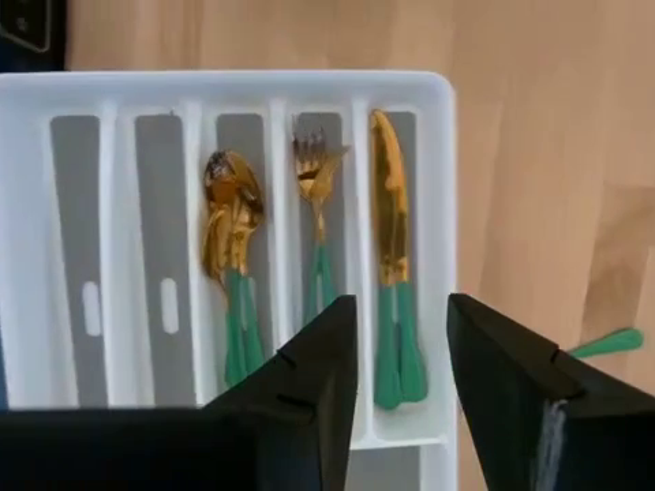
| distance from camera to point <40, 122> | 33.3 cm. |
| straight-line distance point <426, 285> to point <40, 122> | 30.8 cm. |
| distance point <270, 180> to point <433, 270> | 14.0 cm. |
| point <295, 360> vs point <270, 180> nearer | Point <295, 360>. |
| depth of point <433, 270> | 33.5 cm. |
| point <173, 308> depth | 35.3 cm. |
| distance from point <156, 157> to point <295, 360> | 30.8 cm. |
